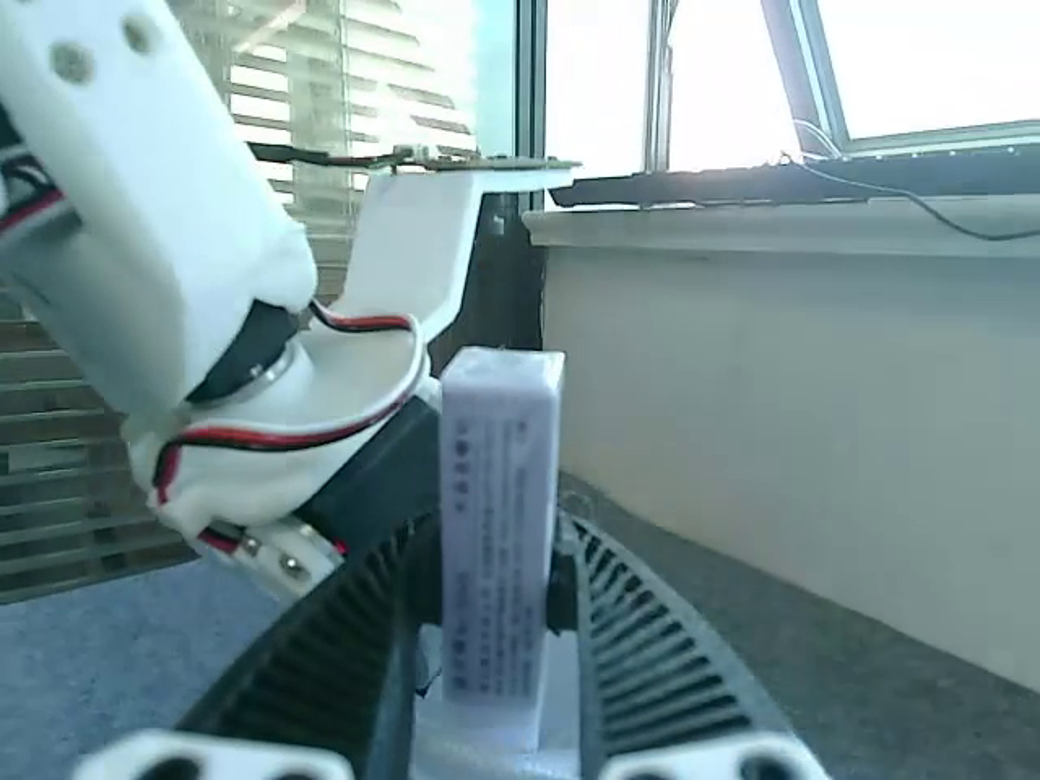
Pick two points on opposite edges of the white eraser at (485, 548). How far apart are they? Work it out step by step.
Actual size ≈ 1.7 cm
Endpoints: (442, 546), (550, 552)
Size in the image = √((550 − 442)² + (552 − 546)²) = 108 px
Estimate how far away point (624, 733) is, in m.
0.081
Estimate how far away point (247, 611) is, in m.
0.486
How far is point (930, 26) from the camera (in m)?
0.768
